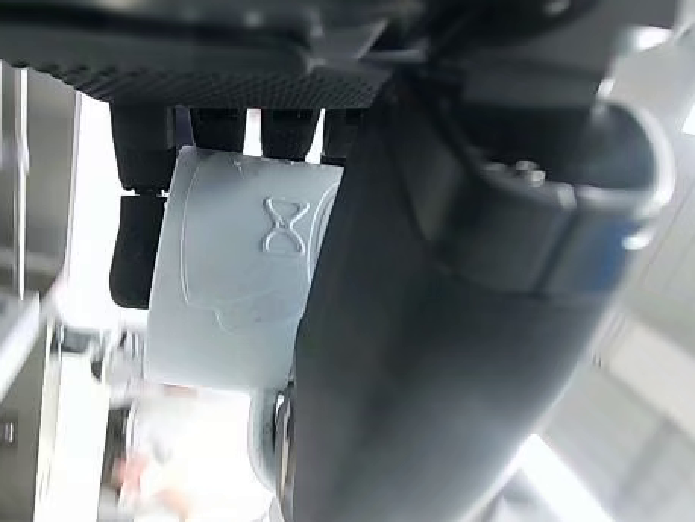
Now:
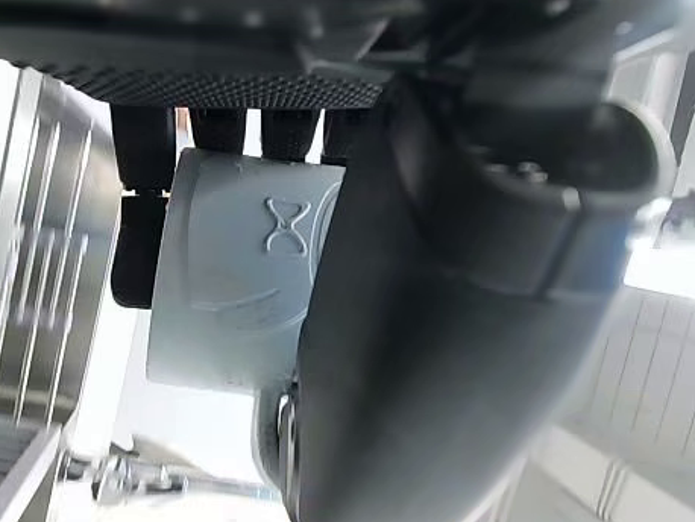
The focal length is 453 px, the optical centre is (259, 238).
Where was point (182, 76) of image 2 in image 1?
on the gripper
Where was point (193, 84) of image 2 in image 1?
on the gripper
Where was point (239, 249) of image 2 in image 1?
moved
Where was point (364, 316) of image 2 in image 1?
on the gripper
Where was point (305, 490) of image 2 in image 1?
on the gripper
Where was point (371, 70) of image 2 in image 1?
on the gripper
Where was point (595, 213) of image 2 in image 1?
on the gripper
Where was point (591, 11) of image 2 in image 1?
on the gripper
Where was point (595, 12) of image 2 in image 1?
on the gripper
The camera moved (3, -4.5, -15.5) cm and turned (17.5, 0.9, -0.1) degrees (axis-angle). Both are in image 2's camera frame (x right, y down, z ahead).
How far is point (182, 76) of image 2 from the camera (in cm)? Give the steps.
Match in image 1: it moves with the camera, so can't triangulate
Depth ≈ 6.6 cm
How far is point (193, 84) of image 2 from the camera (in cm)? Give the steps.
Match in image 1: it moves with the camera, so can't triangulate
Depth ≈ 7.0 cm
